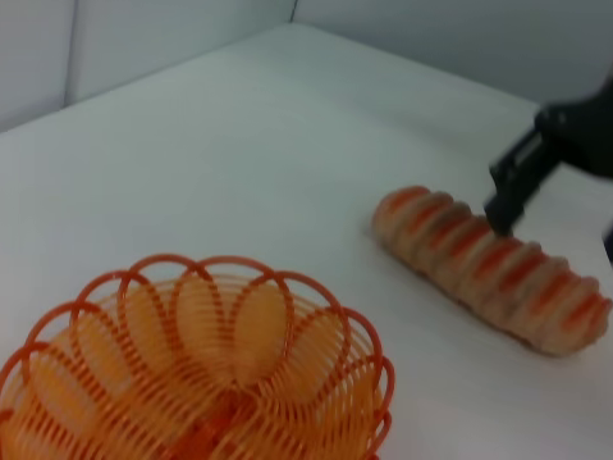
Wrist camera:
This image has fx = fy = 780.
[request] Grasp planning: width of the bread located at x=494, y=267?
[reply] About 4.7 cm
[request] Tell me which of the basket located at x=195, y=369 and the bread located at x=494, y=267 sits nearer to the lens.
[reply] The basket
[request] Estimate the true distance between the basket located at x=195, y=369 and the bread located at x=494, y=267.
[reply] About 18.2 cm
